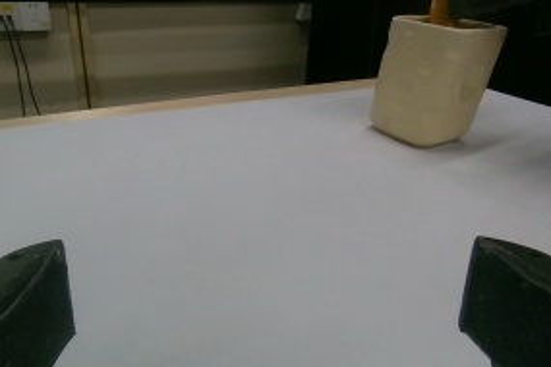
Prompt: Quick one: is the cup under 200 mm wide? True or false?
Response: true

Prompt: what is distance of the cup to the camera
Answer in millimetres.
Response: 360 mm

